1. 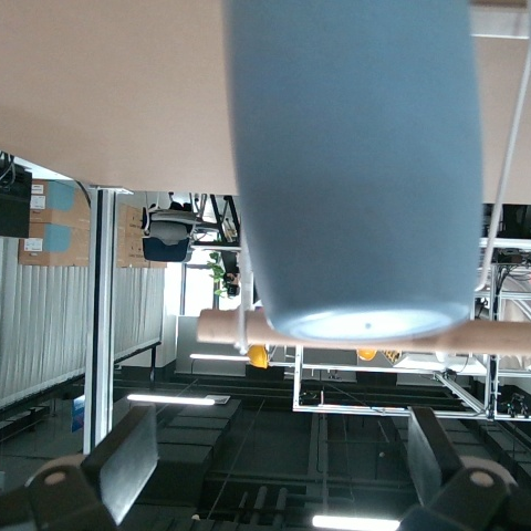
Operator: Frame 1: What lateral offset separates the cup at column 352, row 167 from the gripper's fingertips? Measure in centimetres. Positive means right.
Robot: +1.9
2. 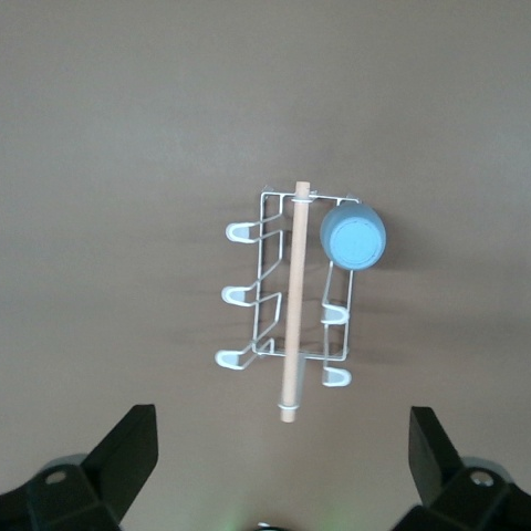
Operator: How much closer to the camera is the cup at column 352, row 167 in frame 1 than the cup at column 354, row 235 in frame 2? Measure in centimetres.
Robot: 34.2
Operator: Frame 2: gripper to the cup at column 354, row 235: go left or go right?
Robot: right
